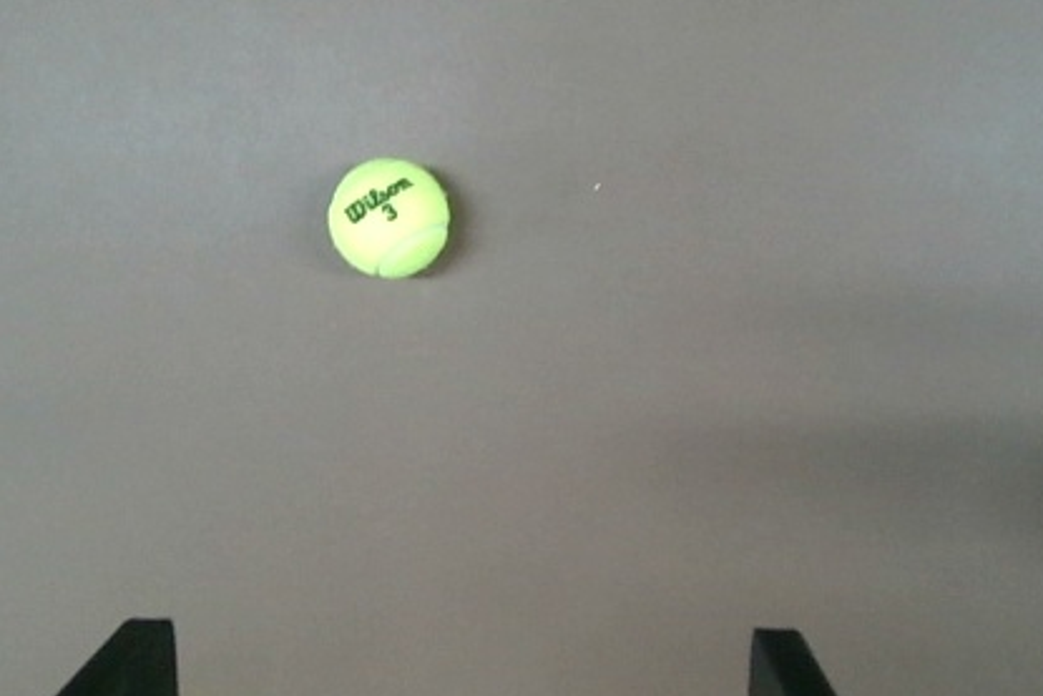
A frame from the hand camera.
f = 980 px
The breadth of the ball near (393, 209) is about 6.8 cm.
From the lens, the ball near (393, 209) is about 54.0 cm away.
